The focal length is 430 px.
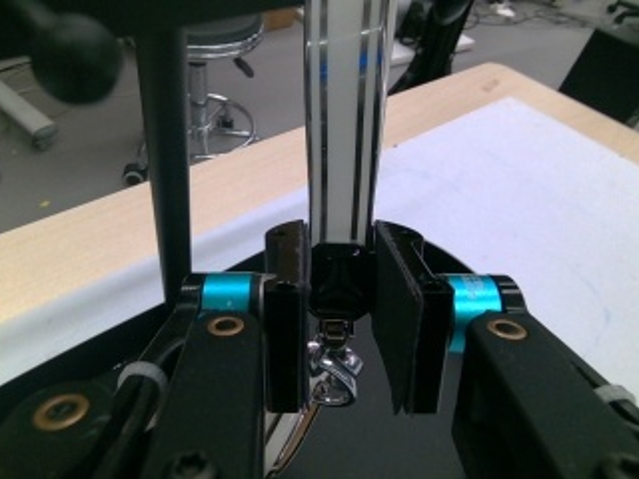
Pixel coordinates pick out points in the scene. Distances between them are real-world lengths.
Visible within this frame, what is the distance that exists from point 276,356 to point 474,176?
327mm

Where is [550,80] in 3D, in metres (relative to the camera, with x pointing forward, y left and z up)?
(2.236, -1.164, 0.803)

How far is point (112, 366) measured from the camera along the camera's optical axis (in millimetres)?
191

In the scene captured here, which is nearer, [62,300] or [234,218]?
[62,300]

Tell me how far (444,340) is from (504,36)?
2.99 metres

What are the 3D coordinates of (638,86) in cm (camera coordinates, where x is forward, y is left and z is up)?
(169.7, -120.8, 58.1)

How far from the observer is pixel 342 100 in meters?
0.08

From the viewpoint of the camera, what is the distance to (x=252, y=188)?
1.089ft

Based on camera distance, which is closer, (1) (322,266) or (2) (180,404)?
(2) (180,404)

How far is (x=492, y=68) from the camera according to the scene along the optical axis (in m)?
0.57

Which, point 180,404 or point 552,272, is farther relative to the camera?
point 552,272

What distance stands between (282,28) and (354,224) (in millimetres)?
2304

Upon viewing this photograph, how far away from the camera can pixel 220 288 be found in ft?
0.26

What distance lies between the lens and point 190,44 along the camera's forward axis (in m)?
0.90

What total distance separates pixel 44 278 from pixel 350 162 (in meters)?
0.24

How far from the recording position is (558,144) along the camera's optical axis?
42.5cm

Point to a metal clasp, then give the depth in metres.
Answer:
[332, 376], 0.099 metres

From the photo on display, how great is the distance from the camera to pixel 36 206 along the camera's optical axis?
111.9 centimetres
